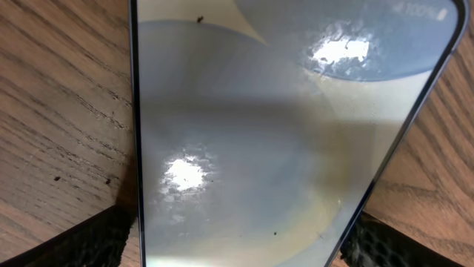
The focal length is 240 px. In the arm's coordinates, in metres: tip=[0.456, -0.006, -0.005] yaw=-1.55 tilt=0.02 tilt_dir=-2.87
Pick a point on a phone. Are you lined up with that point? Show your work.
Phone: pixel (284, 84)
Spot straight below the gripper: (235, 219)
Offset right in the picture ~ 0.013 m
Offset up in the picture ~ 0.056 m
Picture right, in the arm's axes = (cos(yaw), sin(yaw)) = (cos(-1.55), sin(-1.55)) = (0.021, -1.000)
Picture up, in the arm's axes = (-sin(yaw), cos(yaw)) = (1.000, 0.021)
Move = offset right * picture right + offset up * picture up = 0.013 * (0.021, -1.000) + 0.056 * (1.000, 0.021) = (0.056, -0.012) m
New position = tip + move = (0.456, -0.006) + (0.056, -0.012) = (0.512, -0.018) m
Distance to move = sqrt(0.056**2 + (-0.012)**2) = 0.057 m
Lined up (within 0.02 m)? 0.057 >= 0.02, so no
